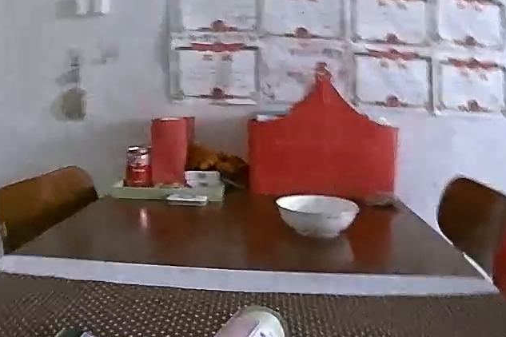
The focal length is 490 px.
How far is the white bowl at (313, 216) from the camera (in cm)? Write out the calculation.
Physical size ≈ 15.4 cm
Edge pixels: (279, 213), (354, 219)
Apparent size = sqrt((354 - 279)^2 + (219 - 213)^2) = 75 px
Depth = focal length * physical size / apparent size = 490 * 15.4 / 75 = 100.6 cm
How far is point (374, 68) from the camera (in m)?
1.408
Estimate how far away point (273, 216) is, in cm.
112.3
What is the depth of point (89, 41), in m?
1.538
